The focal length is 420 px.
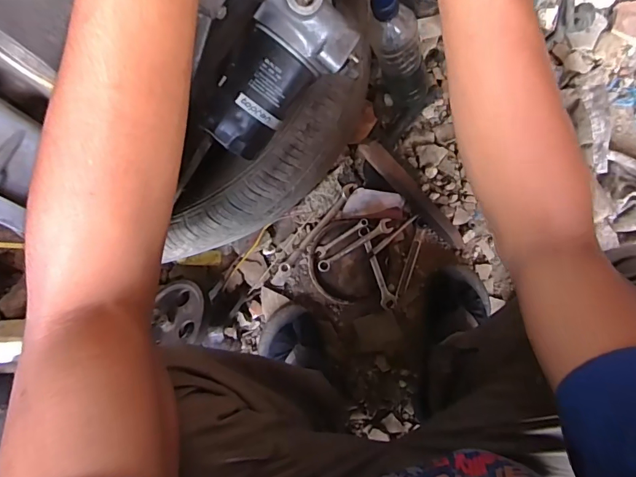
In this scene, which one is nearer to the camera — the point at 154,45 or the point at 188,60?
the point at 154,45

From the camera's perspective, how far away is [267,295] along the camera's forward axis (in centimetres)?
67.7

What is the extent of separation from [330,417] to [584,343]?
0.398 metres

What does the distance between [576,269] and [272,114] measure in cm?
29.6

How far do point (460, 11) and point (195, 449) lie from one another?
32.6cm

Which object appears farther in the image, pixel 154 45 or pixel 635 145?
pixel 635 145

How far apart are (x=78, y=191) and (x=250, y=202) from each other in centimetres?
32.3

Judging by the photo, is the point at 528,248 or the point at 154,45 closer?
the point at 154,45

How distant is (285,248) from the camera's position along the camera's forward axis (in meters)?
0.679

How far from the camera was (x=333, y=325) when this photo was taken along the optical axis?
68.1cm

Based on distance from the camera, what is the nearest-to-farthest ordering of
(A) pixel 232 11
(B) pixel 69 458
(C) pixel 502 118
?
1. (B) pixel 69 458
2. (C) pixel 502 118
3. (A) pixel 232 11

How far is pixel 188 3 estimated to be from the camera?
22.6 centimetres

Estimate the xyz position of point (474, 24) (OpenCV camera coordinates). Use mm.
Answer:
(99, -135, 258)

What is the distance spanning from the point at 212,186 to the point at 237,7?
0.206 meters

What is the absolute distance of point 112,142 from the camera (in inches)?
8.73

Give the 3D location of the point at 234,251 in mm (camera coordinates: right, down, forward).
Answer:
(-133, 21, 677)

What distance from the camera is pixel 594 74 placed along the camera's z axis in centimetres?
59.5

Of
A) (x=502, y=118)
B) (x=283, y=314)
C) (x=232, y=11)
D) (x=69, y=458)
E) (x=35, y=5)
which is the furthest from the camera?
(x=283, y=314)

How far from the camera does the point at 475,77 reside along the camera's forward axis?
27.6 centimetres

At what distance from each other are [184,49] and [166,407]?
0.204 m

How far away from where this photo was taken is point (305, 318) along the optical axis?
0.654 m

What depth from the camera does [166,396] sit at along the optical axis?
0.837ft

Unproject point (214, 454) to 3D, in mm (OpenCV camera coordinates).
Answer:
(-69, 144, 284)
